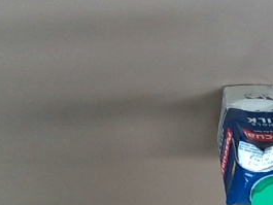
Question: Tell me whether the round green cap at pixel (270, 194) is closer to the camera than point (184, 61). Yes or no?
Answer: yes

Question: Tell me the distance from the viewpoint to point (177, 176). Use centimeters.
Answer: about 56 cm

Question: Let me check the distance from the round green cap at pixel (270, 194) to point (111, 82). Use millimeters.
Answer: about 268 mm

